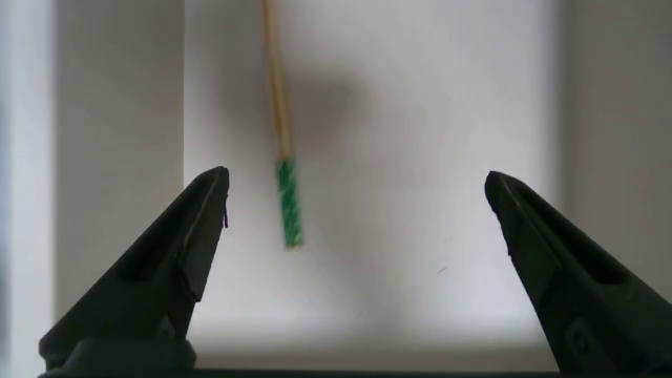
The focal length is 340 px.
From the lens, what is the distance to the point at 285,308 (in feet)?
0.98

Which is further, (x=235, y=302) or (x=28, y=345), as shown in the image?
(x=235, y=302)

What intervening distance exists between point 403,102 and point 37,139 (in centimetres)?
24.6

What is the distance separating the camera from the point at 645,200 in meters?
0.22

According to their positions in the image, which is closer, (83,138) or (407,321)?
(83,138)

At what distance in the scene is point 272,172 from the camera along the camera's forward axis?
11.53 inches

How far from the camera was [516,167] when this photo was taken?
11.86 inches

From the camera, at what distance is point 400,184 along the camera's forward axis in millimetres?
299

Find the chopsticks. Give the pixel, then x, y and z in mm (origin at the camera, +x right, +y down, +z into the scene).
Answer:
(281, 158), at (-44, -25, 291)

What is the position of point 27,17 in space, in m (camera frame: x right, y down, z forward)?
(-0.122, -0.068, 0.137)

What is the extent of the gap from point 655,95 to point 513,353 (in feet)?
0.75

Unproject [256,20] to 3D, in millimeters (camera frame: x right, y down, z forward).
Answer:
(-64, -137, 282)

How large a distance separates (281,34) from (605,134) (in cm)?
26.2

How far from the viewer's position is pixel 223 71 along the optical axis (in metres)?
0.28

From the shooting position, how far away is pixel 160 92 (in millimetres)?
234

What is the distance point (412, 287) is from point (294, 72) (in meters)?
0.21

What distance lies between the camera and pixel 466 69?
29.7 cm

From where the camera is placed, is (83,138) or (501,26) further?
(501,26)
